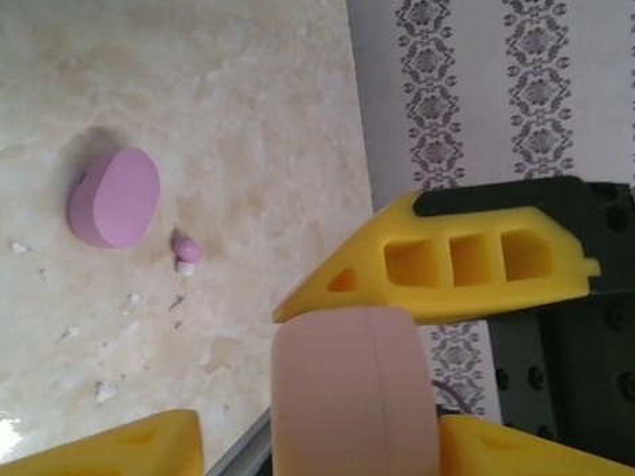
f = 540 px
is the purple earbud at (185, 249) behind pixel (189, 463) depth-wise
True or false? True
Is pixel (442, 337) or is pixel (331, 231) the farther one from the camera? Pixel (442, 337)
Tell me the distance between the camera and the purple case at (115, 197). 29.0 cm
